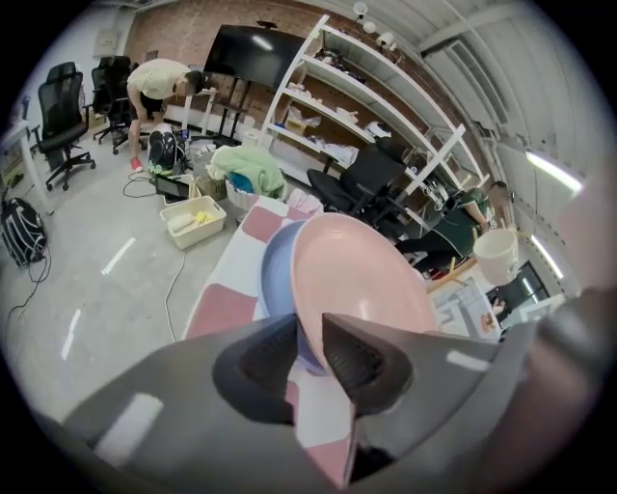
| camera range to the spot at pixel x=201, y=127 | 165.3 centimeters. |
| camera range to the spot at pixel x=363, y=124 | 162.8 centimeters. |
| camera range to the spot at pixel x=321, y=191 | 112.5 centimeters. |
